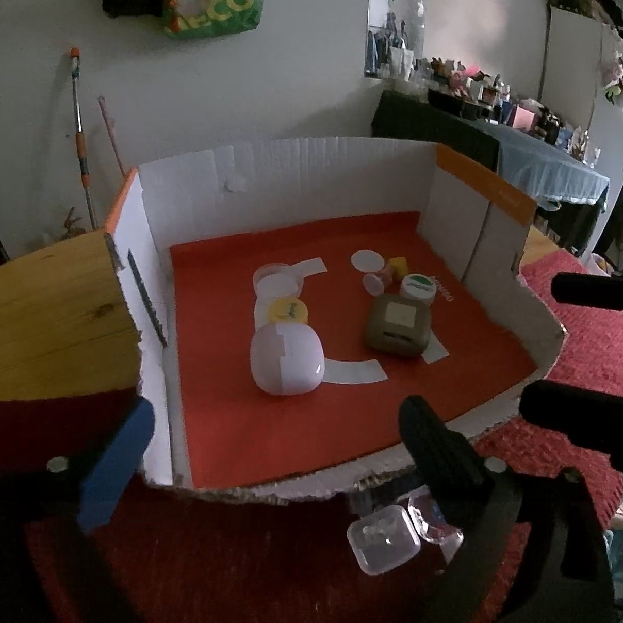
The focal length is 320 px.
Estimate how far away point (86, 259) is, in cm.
32.0
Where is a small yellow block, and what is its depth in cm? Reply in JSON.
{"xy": [399, 266], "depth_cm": 26.1}
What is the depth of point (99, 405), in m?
0.19
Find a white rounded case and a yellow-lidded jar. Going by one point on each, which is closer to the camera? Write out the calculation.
White rounded case: at (285, 359), depth ≈ 18.6 cm
Yellow-lidded jar: at (288, 310), depth ≈ 23.4 cm
Compare the depths: 18.6 < 23.4
Closer: white rounded case
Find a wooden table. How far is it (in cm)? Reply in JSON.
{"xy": [17, 309], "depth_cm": 26.6}
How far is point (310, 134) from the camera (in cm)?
119.6
